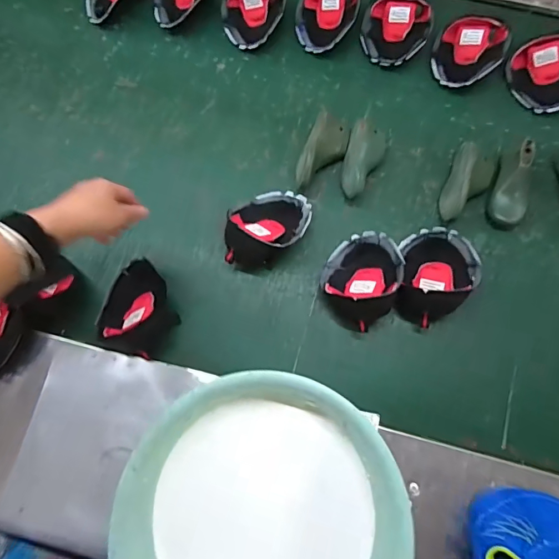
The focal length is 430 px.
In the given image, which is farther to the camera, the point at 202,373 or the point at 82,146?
the point at 82,146

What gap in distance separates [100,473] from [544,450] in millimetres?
604

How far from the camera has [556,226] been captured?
0.680 meters

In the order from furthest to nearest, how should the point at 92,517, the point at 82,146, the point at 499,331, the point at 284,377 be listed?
the point at 82,146
the point at 499,331
the point at 92,517
the point at 284,377

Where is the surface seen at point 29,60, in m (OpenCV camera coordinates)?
(-0.453, -0.398, 0.743)

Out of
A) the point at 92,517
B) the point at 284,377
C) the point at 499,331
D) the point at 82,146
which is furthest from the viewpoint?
the point at 82,146

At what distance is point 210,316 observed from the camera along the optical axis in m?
0.653

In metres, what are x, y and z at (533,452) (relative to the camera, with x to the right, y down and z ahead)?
(0.353, 0.237, 0.615)

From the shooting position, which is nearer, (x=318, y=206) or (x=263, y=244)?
(x=263, y=244)

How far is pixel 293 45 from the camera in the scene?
0.749 meters

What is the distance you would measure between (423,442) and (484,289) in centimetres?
24.4

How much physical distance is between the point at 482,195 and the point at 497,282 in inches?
5.56

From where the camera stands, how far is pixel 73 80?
733 mm

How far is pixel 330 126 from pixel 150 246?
0.347 meters

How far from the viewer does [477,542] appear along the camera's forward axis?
1.790ft

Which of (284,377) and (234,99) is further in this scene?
(234,99)

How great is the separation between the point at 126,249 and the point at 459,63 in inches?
25.85

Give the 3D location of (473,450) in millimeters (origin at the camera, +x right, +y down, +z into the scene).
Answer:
(273, 237, 623)

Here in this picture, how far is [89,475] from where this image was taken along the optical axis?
0.580 metres

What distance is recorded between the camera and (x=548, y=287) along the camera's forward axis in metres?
0.652

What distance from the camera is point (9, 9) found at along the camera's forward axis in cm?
75.9

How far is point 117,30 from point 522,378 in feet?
2.947

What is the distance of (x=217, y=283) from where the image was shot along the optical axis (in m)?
0.664
